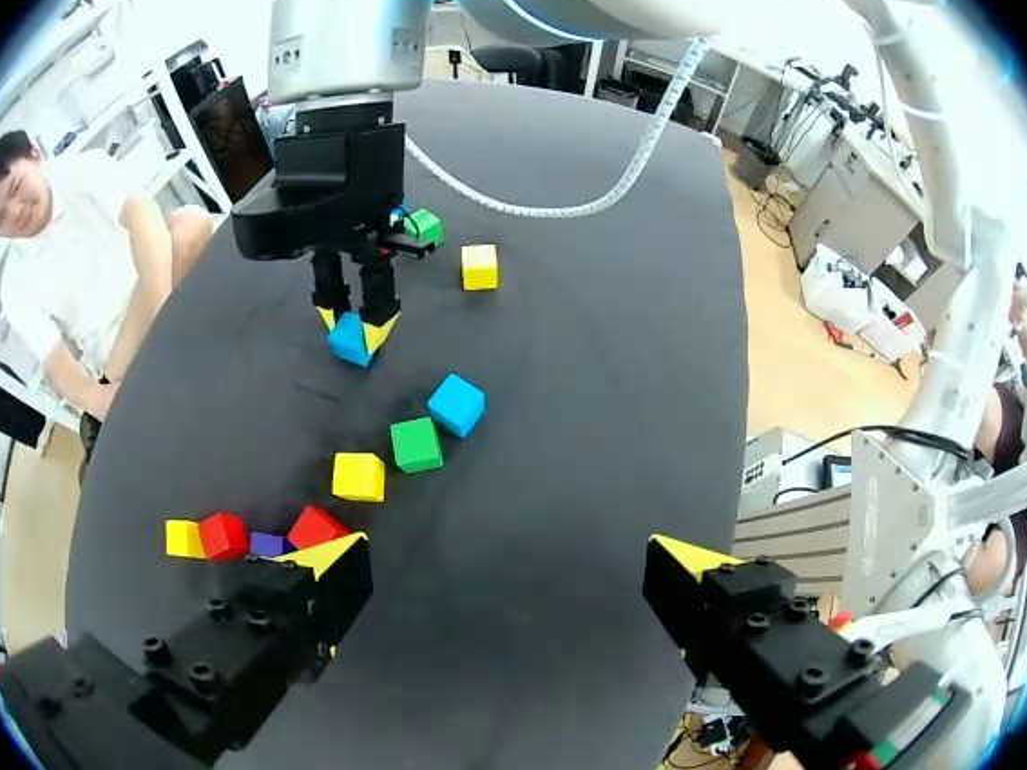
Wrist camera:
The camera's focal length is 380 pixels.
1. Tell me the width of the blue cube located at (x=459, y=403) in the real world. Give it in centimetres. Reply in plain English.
My estimate is 3.5 centimetres.
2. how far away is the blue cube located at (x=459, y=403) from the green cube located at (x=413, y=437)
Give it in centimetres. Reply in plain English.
Looks like 4.0 centimetres.
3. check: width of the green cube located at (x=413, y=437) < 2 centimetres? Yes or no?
No
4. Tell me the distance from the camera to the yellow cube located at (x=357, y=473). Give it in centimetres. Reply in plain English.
Maybe 24.5 centimetres.
